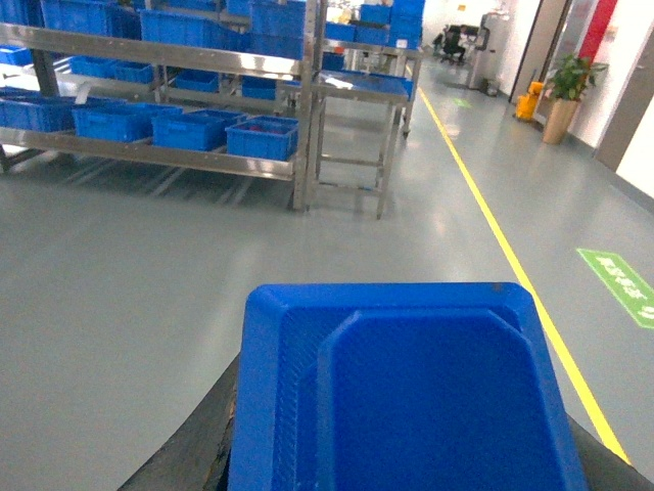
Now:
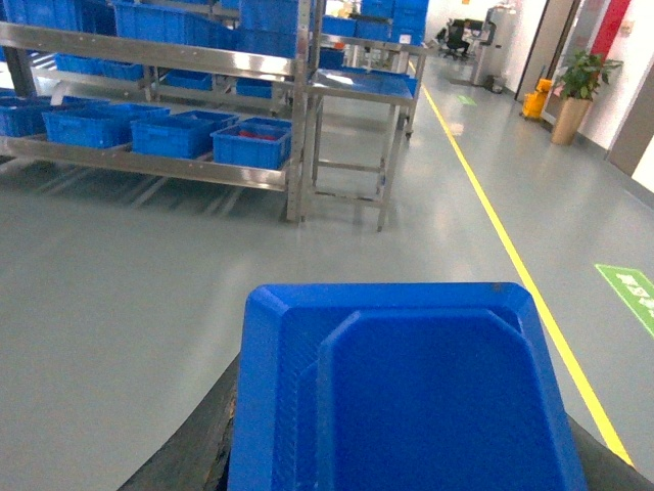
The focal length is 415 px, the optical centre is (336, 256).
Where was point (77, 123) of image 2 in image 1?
[103, 119]
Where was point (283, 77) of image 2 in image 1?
[291, 76]
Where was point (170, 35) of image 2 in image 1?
[190, 39]
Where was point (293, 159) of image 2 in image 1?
[299, 152]
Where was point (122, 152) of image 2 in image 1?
[143, 146]
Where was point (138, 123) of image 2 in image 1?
[158, 119]
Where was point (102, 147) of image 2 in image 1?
[126, 141]
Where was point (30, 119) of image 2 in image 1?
[59, 116]
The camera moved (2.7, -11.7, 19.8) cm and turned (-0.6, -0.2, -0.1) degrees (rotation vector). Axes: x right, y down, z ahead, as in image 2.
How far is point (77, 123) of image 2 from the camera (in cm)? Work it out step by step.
In image 1: (103, 119)
Lens distortion: small
With the camera's turn undone = (103, 119) rotated by (0.6, 0.2, 0.1) degrees = (104, 114)
Shift in x = 104 − 77 = 27 px
Pixels from centre = 104 − 336 = -232 px
Depth = (focal length × move right − pixels from centre × move ahead) / shift = (415 × 2.7 − (-232) × 19.8) / 27 = (1120.5 − (-4593.6)) / 27 = 5714.1 / 27 = 211.6 cm
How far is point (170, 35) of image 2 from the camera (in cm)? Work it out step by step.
In image 1: (190, 39)
Lens distortion: small
With the camera's turn undone = (190, 39) rotated by (0.6, 0.2, 0.1) degrees = (191, 33)
Shift in x = 191 − 170 = 21 px
Pixels from centre = 191 − 336 = -145 px
Depth = (focal length × move right − pixels from centre × move ahead) / shift = (415 × 2.7 − (-145) × 19.8) / 21 = (1120.5 − (-2871)) / 21 = 3991.5 / 21 = 190.1 cm
